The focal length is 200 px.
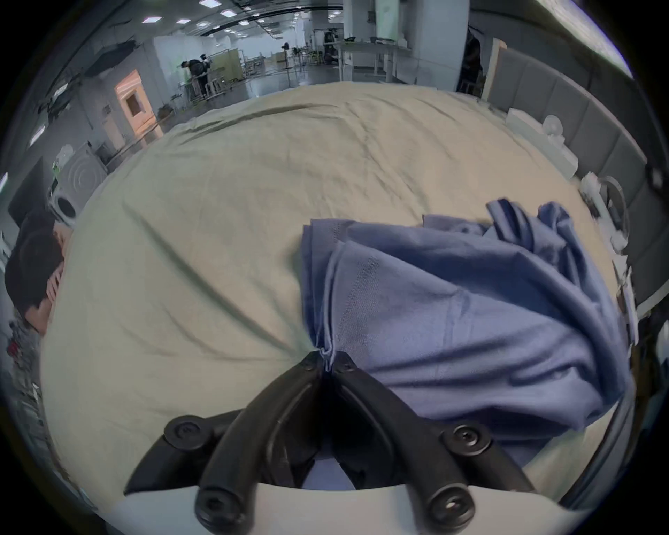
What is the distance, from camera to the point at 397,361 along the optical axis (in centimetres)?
11.0

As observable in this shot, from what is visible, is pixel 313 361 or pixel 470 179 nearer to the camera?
pixel 313 361

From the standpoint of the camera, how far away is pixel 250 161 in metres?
0.207

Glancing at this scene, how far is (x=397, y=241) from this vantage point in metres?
0.130

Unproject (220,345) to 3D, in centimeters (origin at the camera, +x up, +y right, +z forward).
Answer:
(-4.9, -7.3, 10.7)

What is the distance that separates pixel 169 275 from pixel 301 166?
0.169 metres

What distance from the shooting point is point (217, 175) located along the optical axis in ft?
0.657

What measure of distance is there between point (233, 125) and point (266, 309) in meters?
0.397

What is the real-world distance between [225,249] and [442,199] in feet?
0.647

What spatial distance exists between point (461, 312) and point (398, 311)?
0.050m

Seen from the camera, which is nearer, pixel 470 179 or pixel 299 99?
pixel 470 179

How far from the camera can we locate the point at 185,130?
369 millimetres

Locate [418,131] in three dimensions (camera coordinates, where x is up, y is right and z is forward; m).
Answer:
(0.211, 0.128, 0.239)

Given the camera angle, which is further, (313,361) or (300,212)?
(300,212)

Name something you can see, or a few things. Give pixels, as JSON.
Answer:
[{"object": "shirt", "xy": [452, 307]}]

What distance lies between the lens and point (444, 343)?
111 millimetres

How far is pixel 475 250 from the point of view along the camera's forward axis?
0.403 ft

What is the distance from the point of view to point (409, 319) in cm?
11.5
